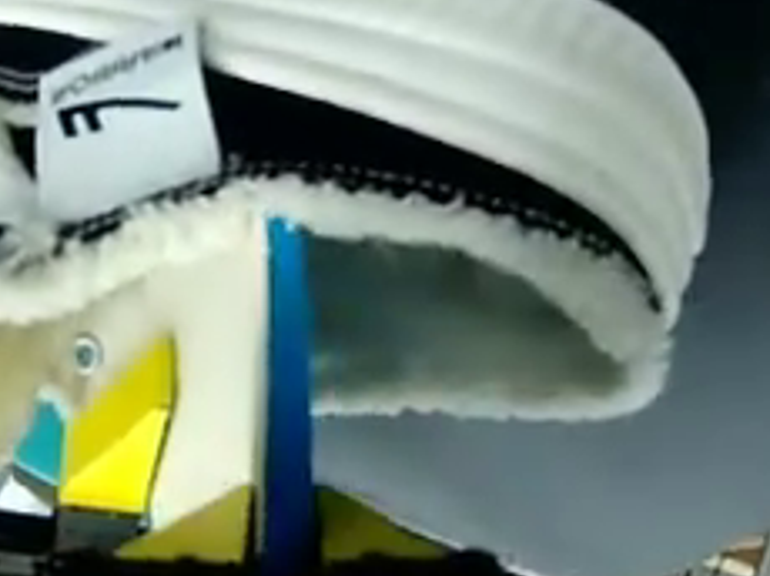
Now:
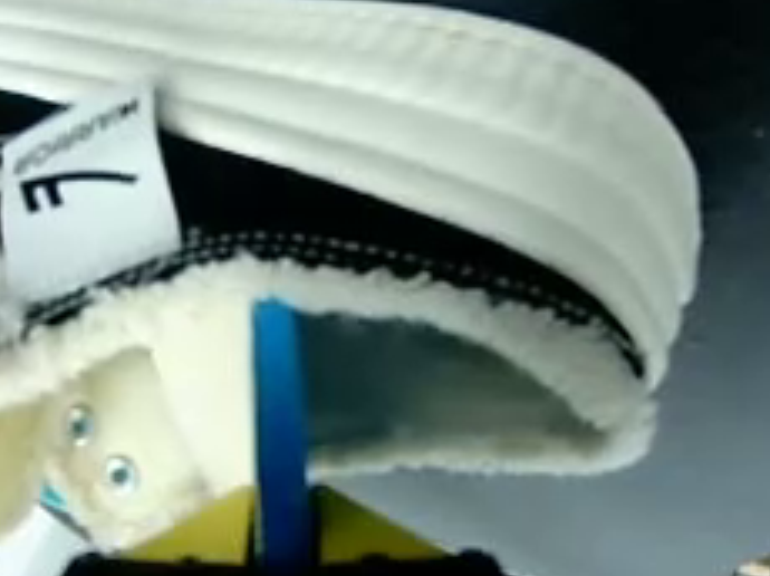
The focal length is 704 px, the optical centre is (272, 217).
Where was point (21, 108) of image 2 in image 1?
[56, 46]
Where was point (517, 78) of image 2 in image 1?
[545, 26]
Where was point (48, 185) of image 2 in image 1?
[87, 112]
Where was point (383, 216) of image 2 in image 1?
[418, 147]
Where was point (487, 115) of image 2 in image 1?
[517, 57]
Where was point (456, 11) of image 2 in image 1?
out of view
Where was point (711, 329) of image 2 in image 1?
[718, 286]
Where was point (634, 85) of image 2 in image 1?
[651, 39]
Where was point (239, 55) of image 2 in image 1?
[276, 0]
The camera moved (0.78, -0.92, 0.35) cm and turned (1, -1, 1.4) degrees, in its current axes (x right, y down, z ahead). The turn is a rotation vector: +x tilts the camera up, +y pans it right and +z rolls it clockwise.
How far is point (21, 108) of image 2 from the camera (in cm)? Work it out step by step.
Match in image 1: (56, 46)
Lens distortion: too large to triangulate
Estimated depth: about 14.3 cm
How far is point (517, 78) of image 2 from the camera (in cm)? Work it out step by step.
Match in image 1: (545, 26)
Lens distortion: too large to triangulate
Estimated depth: about 10.0 cm
